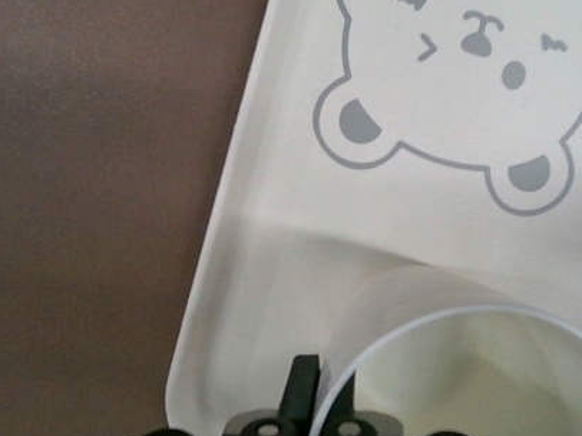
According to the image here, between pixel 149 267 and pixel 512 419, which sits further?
pixel 149 267

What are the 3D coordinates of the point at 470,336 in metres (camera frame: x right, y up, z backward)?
(0.065, -0.042, -0.195)

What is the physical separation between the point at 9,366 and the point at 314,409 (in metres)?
0.127

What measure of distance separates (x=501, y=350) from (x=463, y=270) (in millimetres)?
31

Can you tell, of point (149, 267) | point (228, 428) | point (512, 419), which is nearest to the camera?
point (228, 428)

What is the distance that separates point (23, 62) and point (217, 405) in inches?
5.26

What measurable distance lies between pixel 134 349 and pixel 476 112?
0.146 meters

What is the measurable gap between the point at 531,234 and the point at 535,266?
0.038ft

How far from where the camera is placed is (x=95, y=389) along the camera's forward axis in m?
0.208

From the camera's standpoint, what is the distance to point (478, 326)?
0.634 ft

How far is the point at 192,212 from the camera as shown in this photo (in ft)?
0.650

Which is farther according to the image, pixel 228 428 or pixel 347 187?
pixel 347 187

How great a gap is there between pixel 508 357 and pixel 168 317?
0.395ft

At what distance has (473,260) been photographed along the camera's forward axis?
192 mm

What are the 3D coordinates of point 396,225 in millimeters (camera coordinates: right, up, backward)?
(37, -3, -191)

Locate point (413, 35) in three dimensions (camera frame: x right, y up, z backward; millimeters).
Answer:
(41, 62, -182)

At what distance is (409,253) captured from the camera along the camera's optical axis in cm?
19.3

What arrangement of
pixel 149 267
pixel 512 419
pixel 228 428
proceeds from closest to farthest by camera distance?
pixel 228 428 < pixel 512 419 < pixel 149 267

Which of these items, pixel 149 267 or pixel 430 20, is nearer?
pixel 430 20

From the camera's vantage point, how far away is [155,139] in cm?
19.5

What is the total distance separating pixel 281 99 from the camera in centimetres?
18.7

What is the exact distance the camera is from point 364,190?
0.190 meters

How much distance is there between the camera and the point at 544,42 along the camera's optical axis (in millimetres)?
180
